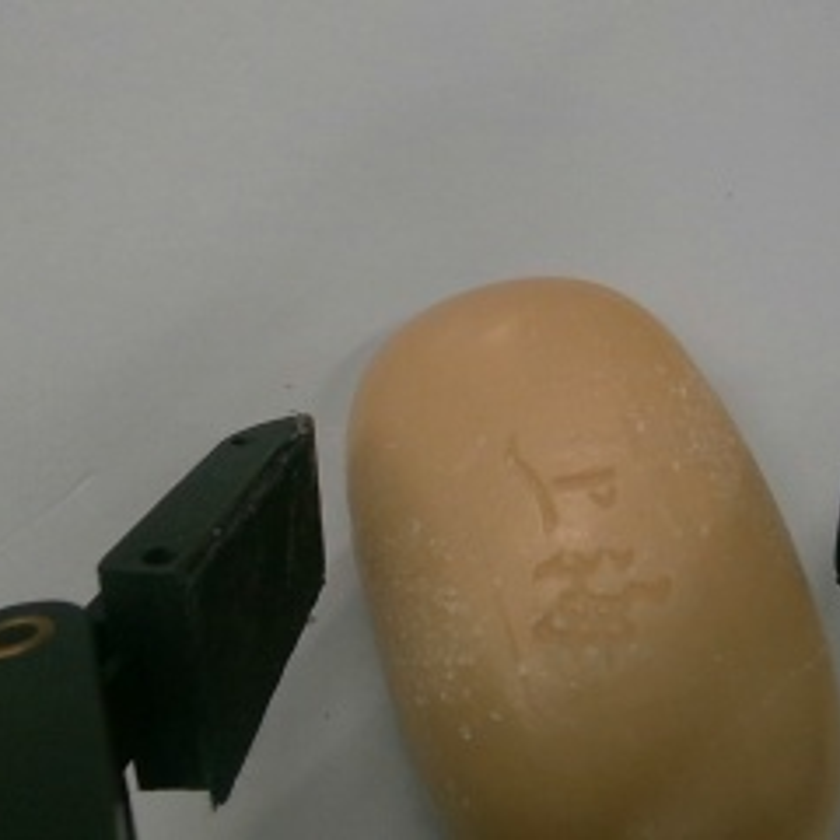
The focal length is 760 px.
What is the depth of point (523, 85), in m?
0.163
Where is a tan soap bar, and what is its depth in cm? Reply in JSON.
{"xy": [607, 659], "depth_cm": 9.2}
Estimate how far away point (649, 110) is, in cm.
15.9
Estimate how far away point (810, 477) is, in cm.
12.7
